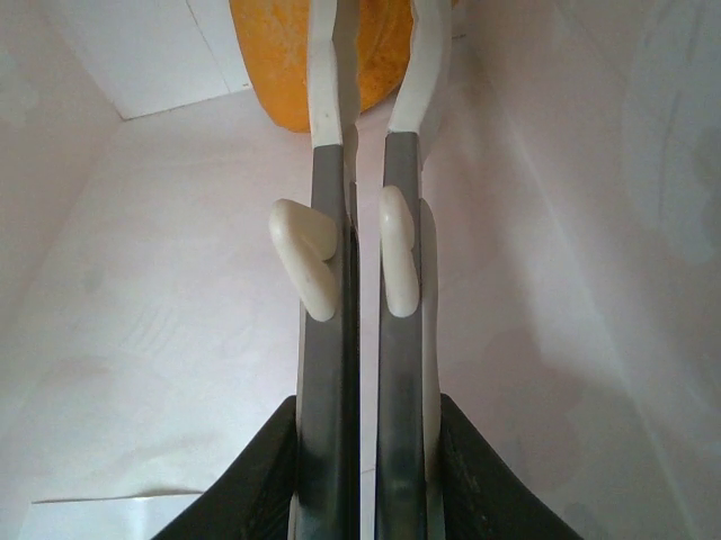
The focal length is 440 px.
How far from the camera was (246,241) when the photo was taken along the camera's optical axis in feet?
0.783

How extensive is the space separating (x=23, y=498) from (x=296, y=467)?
0.229 m

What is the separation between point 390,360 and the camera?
0.262ft

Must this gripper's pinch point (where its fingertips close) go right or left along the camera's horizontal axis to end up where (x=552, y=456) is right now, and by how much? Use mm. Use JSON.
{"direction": "right", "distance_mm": 84}

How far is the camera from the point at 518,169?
0.236m

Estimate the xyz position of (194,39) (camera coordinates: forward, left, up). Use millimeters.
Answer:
(283, 107, 147)

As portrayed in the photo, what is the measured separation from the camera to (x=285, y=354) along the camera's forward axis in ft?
0.723

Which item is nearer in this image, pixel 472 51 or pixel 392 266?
pixel 392 266

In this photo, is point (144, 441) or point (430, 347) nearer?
point (430, 347)

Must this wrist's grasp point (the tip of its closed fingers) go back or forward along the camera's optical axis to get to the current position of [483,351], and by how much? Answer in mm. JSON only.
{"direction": "forward", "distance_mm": 118}

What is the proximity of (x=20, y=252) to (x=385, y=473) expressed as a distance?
26.5cm

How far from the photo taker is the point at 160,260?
239 millimetres

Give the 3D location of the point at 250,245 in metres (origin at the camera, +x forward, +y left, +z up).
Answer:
(0.238, 0.059, 0.012)

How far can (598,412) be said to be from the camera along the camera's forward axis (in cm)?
19.9

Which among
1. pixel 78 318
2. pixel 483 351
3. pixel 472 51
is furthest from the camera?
pixel 472 51

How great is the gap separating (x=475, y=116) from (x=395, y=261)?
19.4cm

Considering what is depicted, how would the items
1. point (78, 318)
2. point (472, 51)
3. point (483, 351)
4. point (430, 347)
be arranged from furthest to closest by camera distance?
point (472, 51), point (78, 318), point (483, 351), point (430, 347)

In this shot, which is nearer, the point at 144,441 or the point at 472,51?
the point at 144,441

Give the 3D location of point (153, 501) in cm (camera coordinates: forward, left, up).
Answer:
(20.5, 9.7, -11.0)

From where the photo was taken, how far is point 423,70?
0.102m

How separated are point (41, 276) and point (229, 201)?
4.40 inches

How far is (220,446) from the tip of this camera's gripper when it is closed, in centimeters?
14.5

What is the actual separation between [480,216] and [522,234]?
2.3cm

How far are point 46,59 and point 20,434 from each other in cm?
23.2

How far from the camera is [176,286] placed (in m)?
0.234

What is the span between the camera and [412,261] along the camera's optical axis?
85mm

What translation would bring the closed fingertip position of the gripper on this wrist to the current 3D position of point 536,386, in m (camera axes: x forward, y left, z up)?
(0.112, -0.082, -0.024)
